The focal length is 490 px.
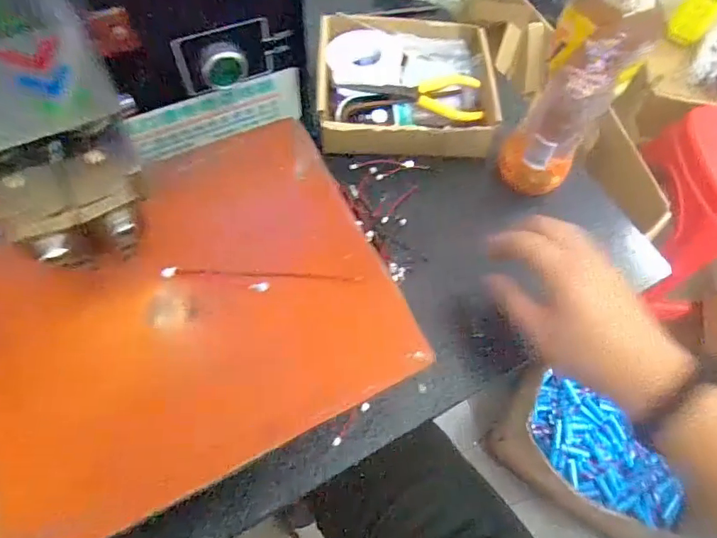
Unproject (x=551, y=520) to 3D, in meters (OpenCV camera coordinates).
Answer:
(0.391, 0.509, 0.962)

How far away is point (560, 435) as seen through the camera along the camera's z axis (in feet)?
2.683

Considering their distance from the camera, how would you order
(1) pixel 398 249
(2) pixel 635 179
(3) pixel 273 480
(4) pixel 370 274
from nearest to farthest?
(4) pixel 370 274 < (3) pixel 273 480 < (1) pixel 398 249 < (2) pixel 635 179

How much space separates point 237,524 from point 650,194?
815mm

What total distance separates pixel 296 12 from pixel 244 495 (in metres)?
0.484

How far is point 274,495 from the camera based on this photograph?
34.8 cm

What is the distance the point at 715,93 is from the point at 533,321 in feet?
3.230

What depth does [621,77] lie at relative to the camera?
336 millimetres

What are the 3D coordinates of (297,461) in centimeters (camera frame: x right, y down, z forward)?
(-4.3, 13.8, 35.2)

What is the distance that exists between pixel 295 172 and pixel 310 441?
0.625ft

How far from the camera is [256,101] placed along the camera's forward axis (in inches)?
15.16

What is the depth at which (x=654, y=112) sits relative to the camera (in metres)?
0.921

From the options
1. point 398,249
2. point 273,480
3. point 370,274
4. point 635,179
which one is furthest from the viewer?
point 635,179

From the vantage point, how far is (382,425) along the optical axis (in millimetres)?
368

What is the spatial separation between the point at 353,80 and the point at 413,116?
0.069m

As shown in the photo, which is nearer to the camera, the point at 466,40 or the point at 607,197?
the point at 466,40

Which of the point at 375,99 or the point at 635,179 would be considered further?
the point at 635,179

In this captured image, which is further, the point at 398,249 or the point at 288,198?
the point at 398,249

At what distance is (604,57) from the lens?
1.056 ft

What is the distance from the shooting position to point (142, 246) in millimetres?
290

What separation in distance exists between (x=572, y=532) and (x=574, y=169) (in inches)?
28.51

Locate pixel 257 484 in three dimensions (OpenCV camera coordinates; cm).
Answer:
(-7.0, 15.0, 34.4)

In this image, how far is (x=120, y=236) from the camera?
0.669 feet
